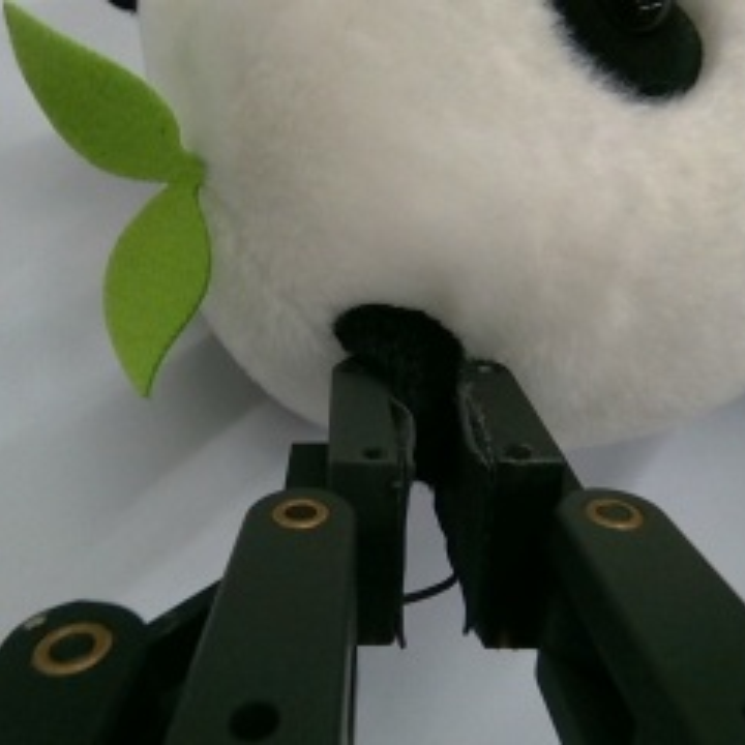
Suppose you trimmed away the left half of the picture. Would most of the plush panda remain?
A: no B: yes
B
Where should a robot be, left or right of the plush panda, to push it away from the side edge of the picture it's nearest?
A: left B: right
B
